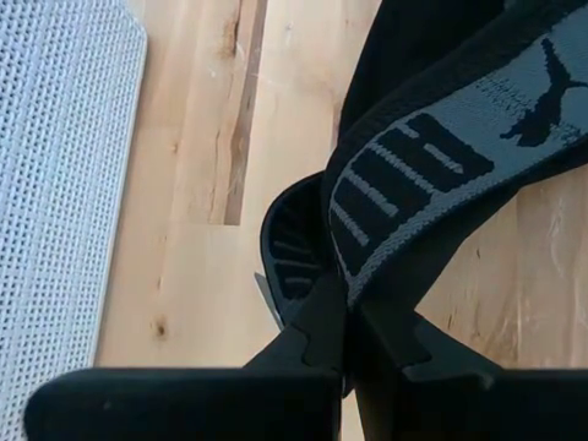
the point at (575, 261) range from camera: 176 mm
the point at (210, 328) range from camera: 216 mm
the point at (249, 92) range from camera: 243 mm
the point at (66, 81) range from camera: 202 mm
